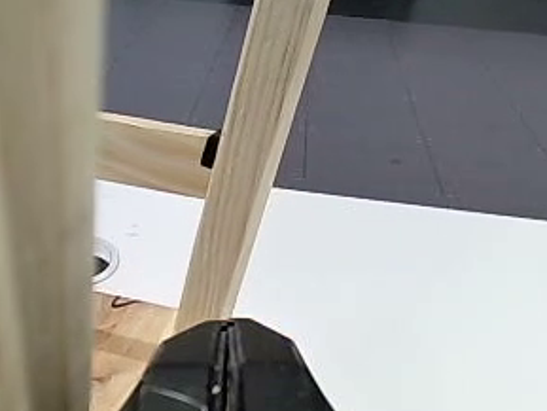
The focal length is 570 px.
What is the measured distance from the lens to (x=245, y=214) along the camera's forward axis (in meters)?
0.129

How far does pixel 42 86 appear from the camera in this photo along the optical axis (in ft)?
0.199

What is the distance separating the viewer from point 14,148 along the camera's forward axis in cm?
6.0

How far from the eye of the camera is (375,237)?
0.444m

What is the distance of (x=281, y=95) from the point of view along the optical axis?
0.119 meters

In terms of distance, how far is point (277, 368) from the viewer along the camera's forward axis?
0.075 metres
